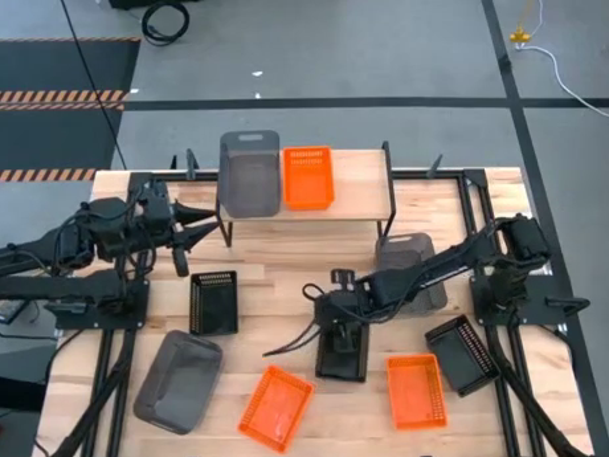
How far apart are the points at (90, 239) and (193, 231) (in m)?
0.168
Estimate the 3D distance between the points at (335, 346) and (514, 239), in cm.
41.6
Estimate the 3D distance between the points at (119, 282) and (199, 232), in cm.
28.7
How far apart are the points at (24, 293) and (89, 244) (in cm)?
24.9
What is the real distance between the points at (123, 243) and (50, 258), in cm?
11.7
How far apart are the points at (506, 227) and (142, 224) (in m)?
0.626
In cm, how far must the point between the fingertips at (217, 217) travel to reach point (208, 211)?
2.1
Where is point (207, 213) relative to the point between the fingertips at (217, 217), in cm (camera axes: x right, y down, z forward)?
-2.0, -0.7, -0.2
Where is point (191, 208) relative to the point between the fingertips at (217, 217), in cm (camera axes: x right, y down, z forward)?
-4.7, -1.7, -1.4
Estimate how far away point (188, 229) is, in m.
0.756
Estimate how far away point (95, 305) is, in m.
0.907
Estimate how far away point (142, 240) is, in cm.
73.4
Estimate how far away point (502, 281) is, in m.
0.894
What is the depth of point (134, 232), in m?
0.733
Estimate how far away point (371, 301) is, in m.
0.829
